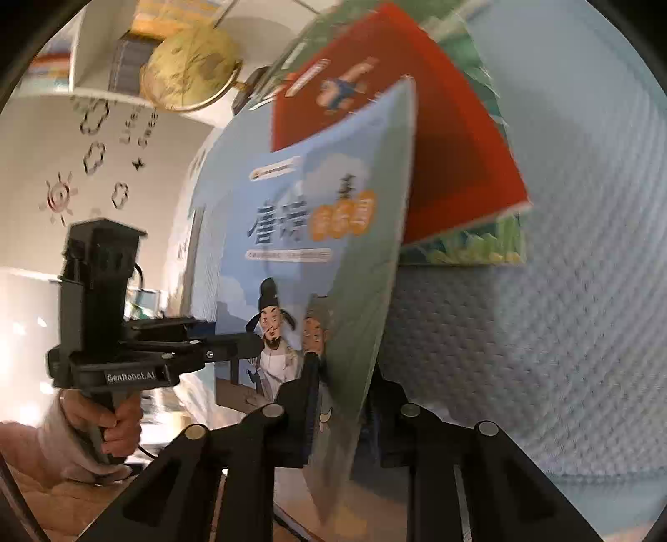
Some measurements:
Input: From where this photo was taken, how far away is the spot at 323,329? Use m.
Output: 0.124 m
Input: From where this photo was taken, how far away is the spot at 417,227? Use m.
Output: 0.102 m
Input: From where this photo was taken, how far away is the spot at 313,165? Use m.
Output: 0.145 m
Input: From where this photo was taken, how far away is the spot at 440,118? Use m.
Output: 0.093 m
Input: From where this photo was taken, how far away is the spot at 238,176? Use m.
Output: 0.263 m
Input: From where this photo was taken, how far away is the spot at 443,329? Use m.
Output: 0.092 m
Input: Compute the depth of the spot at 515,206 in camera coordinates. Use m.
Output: 0.073 m
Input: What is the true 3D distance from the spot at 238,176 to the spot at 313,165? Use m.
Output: 0.165 m
